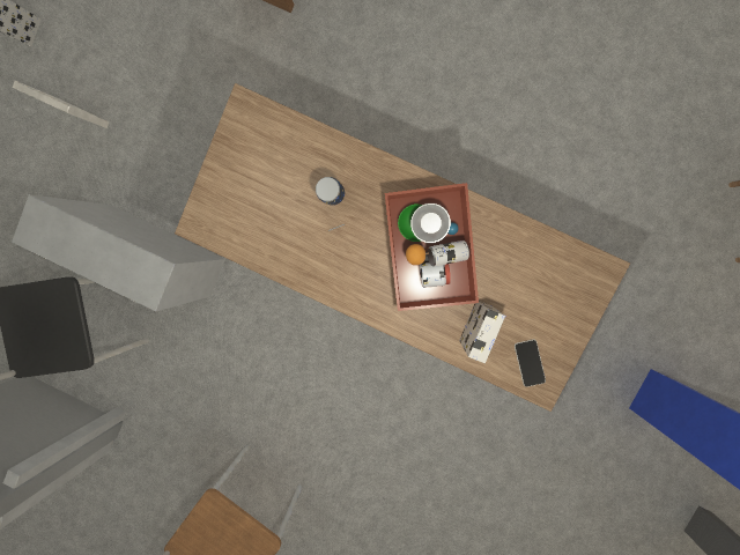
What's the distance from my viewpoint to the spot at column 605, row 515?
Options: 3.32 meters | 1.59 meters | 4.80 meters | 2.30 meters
2.30 meters
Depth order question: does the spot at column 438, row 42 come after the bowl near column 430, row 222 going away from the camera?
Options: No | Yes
Yes
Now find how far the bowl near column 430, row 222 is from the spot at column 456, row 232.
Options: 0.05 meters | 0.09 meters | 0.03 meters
0.09 meters
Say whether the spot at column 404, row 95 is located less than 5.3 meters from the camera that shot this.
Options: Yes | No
Yes
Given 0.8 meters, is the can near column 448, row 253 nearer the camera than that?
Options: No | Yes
No
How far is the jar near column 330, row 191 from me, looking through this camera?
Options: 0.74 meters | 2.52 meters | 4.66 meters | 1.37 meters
1.37 meters
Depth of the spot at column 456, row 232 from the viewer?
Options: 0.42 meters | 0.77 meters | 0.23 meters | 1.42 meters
1.42 meters
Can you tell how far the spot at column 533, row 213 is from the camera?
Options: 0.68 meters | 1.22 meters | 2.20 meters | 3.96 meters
2.20 meters
